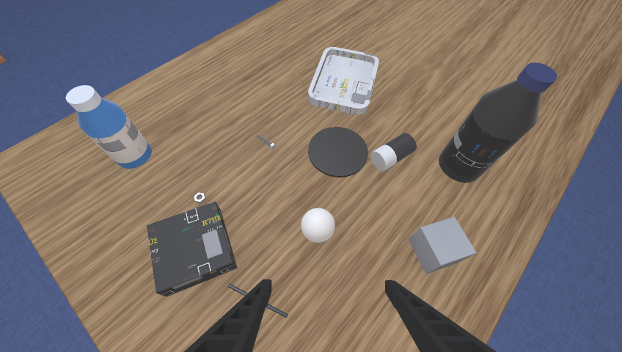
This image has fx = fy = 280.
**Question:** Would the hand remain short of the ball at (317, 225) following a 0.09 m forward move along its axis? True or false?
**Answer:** True

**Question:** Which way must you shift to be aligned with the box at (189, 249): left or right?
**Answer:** Left

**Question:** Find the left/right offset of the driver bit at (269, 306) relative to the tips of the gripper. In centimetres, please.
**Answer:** Left 5.6 cm

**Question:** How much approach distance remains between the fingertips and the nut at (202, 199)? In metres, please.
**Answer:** 0.236 m

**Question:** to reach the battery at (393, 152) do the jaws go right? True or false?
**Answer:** True

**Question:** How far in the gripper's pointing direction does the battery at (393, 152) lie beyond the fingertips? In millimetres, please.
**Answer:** 254 mm

